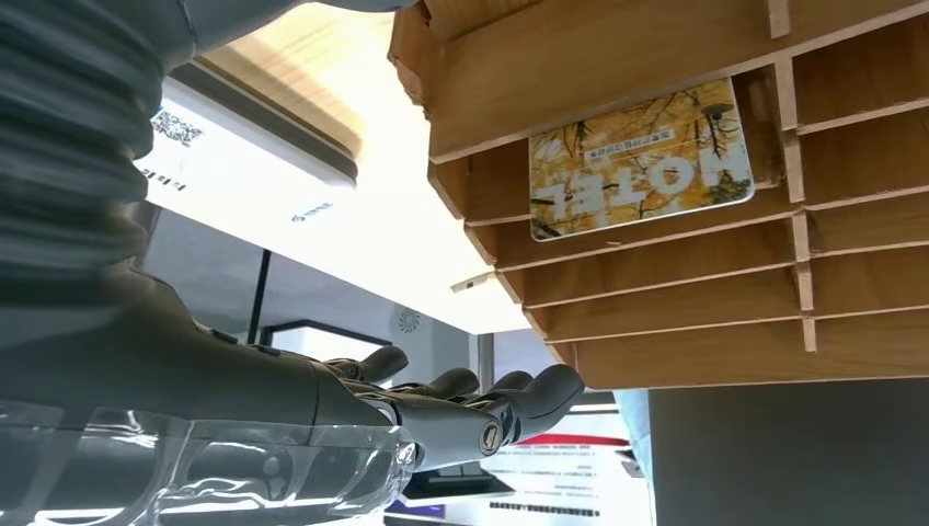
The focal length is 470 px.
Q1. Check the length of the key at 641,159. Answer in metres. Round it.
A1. 0.05 metres.

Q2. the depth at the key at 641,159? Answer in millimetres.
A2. 122 millimetres.

